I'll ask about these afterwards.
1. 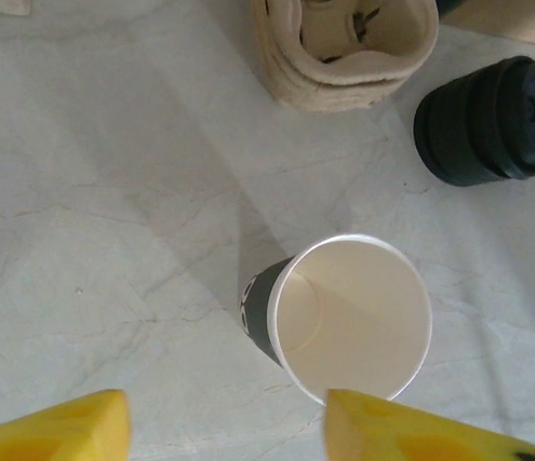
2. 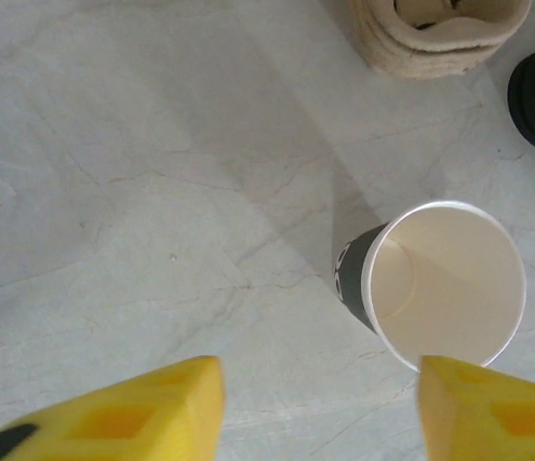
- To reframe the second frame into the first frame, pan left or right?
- Right.
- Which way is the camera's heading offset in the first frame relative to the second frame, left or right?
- Right.
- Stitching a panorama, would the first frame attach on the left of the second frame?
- No.
